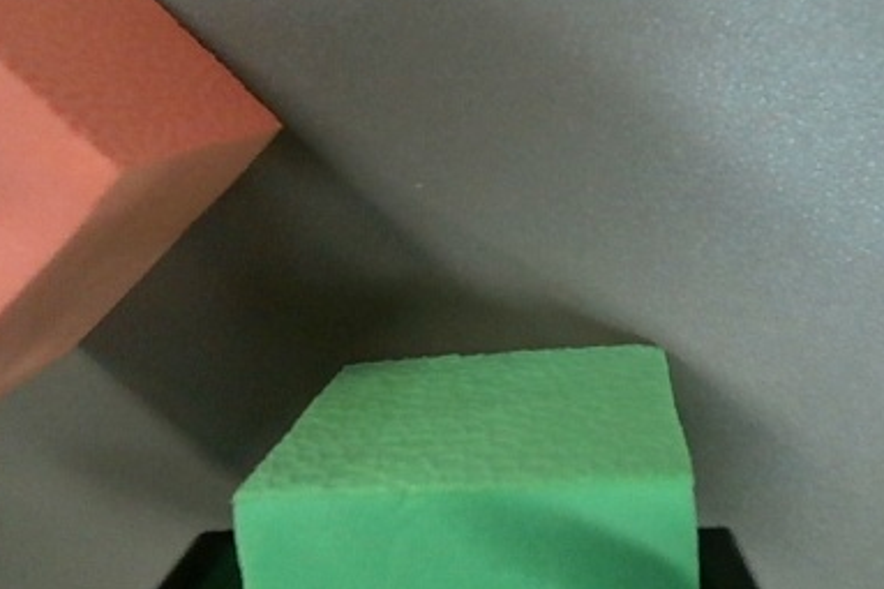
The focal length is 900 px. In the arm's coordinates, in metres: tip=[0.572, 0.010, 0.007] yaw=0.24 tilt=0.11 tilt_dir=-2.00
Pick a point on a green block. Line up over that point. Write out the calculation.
Green block: at (465, 583)
Going straight down, the gripper lands at: (467, 553)
Offset right in the picture ≈ 0.006 m
Offset up in the picture ≈ 0.023 m, ignoring height (the point only appears below the landing spot because of the viewpoint)
Picture right, in the arm's axes = (cos(yaw), sin(yaw)) = (cos(0.24), sin(0.24)) = (0.971, 0.238)
Picture up, in the arm's axes = (-sin(yaw), cos(yaw)) = (-0.238, 0.971)
Move = offset right × picture right + offset up × picture up = 0.006 × (0.971, 0.238) + 0.023 × (-0.238, 0.971) = (0.000, 0.024) m
Goal = tip + move = (0.572, 0.010) + (0.000, 0.024) = (0.572, 0.034) m
Distance to move = √(0.000² + 0.024²) = 0.024 m
Lined up to begin with (within 0.02 m)? 0.024 ≥ 0.02, so no
